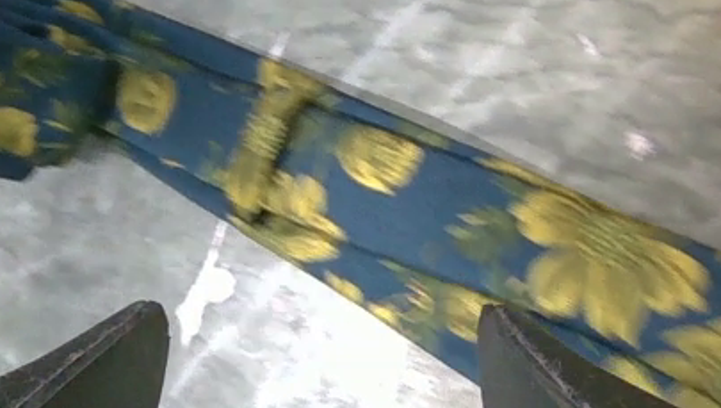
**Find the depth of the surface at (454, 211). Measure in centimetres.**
Around 22.1cm.

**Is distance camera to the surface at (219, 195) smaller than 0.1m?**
no

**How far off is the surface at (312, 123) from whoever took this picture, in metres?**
That's 0.238m.

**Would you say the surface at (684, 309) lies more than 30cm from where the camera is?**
no

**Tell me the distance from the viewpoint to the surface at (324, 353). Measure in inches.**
Close to 9.9in.

